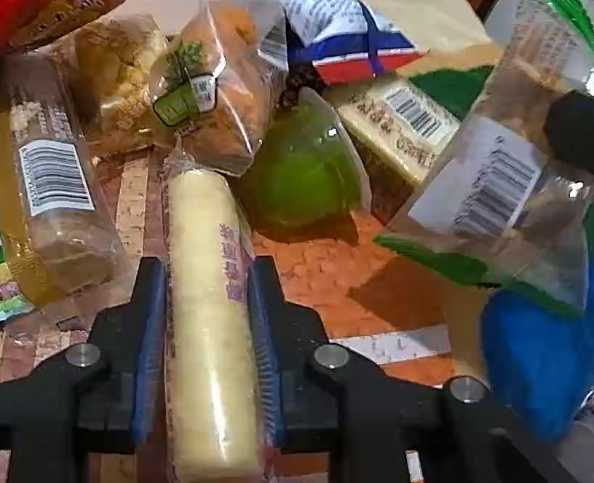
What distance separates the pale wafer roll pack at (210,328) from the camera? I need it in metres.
Looks like 0.106 m.
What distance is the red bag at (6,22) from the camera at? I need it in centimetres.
The depth is 11.3 cm.
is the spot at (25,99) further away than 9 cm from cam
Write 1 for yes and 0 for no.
1
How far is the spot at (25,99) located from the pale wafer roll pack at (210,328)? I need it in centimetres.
It comes to 11.7 cm.
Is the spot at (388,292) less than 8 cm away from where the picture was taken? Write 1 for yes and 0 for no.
0
